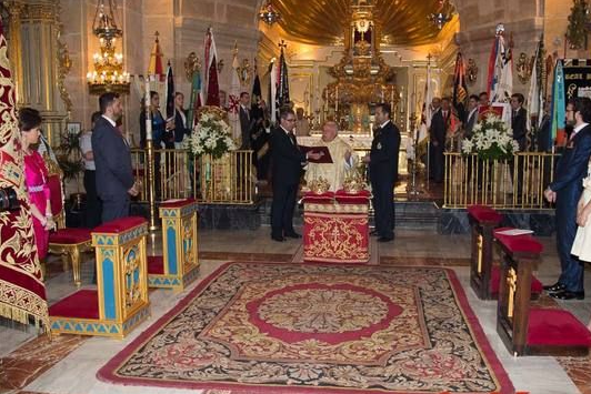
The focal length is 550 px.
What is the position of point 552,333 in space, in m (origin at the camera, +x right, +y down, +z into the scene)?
(2.08, 1.10, 4.31)

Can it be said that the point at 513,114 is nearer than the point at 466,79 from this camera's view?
Yes

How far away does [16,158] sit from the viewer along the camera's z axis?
3707 millimetres

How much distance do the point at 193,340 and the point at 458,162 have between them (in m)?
6.35

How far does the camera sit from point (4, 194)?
3073 millimetres

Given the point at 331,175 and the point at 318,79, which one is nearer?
the point at 331,175

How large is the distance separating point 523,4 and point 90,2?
9.22 metres

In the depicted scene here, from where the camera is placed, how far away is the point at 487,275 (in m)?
5.62

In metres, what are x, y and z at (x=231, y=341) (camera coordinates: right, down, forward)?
(-0.53, 1.22, 4.65)

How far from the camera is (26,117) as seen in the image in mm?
4905

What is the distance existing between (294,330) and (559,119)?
6.20m

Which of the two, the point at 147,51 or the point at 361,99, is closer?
the point at 147,51

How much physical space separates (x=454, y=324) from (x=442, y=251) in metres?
3.09

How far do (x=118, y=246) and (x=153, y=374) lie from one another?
47.2 inches

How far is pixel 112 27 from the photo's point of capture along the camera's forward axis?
10.5m

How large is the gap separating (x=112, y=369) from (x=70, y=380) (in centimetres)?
29

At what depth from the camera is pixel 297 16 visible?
16307 millimetres

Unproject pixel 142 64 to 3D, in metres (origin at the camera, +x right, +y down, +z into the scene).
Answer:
(-3.39, -2.94, 12.32)

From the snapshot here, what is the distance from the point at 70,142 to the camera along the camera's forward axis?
9707 millimetres

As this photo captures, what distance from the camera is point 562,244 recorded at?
563 cm

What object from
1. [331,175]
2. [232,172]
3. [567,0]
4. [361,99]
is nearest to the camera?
[331,175]

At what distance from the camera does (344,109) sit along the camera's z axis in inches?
612

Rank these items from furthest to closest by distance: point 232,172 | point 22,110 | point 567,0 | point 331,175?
point 567,0 > point 232,172 > point 331,175 > point 22,110
